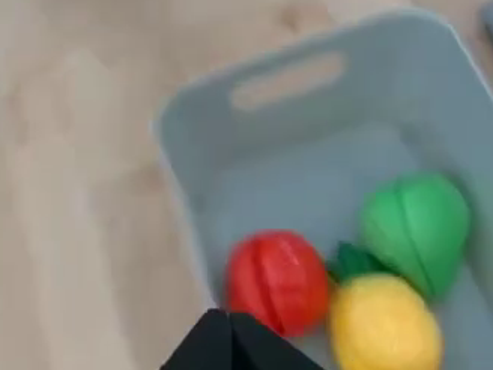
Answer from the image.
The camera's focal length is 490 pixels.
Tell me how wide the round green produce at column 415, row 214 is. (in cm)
approx. 5.1 centimetres
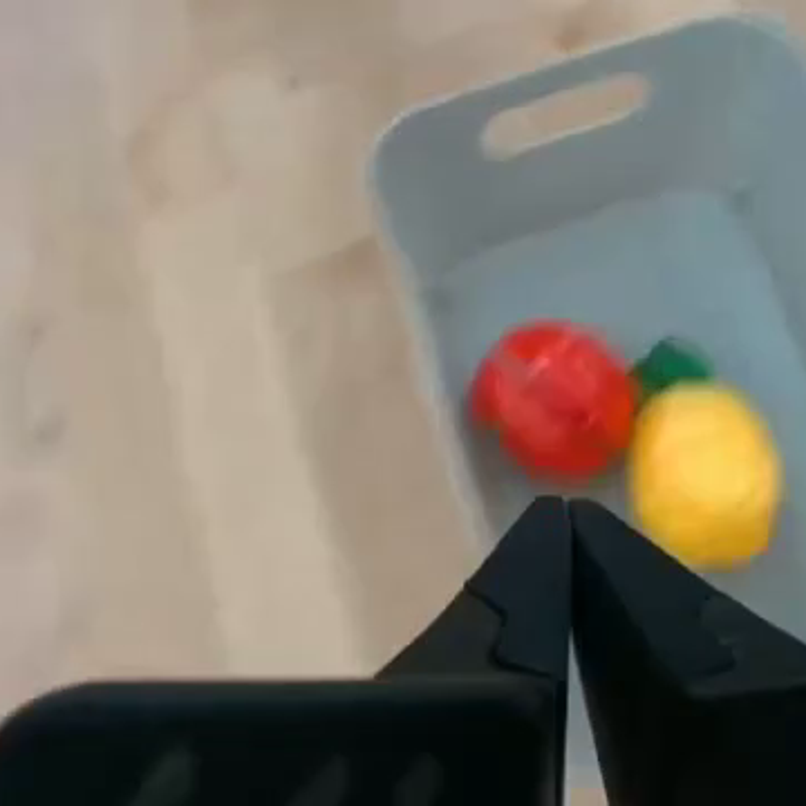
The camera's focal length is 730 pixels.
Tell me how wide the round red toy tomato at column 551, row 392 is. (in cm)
approx. 5.2 centimetres
